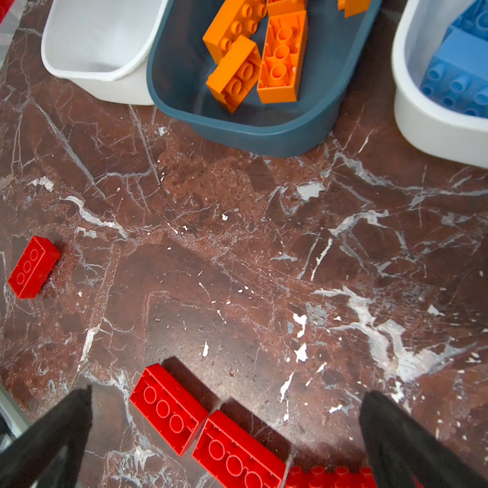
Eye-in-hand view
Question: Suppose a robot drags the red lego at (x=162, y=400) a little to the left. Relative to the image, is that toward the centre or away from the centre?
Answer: Away from the centre.

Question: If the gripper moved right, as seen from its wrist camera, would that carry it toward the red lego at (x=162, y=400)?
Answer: No.

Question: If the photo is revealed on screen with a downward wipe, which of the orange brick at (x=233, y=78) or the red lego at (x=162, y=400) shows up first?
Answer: The orange brick.

